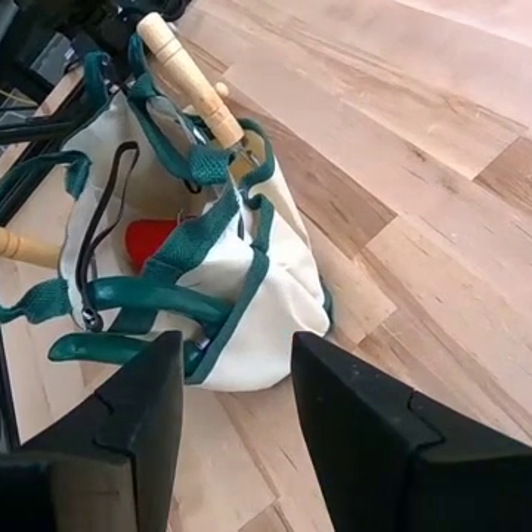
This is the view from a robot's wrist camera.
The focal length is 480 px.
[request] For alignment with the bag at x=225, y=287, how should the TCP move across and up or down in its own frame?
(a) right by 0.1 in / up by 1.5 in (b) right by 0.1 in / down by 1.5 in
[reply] (b) right by 0.1 in / down by 1.5 in
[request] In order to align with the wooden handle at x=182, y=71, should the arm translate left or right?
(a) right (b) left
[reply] (b) left
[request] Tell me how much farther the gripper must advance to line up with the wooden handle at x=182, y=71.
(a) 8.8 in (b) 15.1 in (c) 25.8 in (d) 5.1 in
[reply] (a) 8.8 in
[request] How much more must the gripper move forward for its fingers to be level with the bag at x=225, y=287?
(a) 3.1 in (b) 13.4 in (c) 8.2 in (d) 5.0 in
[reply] (d) 5.0 in
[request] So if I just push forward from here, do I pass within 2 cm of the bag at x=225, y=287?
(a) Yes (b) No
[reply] (b) No
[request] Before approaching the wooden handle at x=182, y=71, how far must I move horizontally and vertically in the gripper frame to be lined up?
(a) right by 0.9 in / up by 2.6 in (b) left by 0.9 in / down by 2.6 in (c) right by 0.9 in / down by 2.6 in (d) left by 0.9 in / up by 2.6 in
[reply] (d) left by 0.9 in / up by 2.6 in
